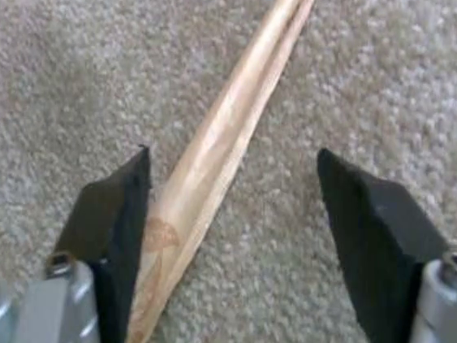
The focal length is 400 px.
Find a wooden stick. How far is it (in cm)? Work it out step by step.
Position in the image: (184, 210)
Edge pixels: (200, 125), (246, 148)
Span in pixels = √((246 − 200)² + (148 − 125)²) = 51 px
True span ≈ 1.9 cm
Depth = focal length × true span / span in pixels = 400 × 1.9 / 51 = 14.9 cm
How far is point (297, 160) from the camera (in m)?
0.15
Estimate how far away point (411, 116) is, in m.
0.14
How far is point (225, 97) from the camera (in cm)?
15.5
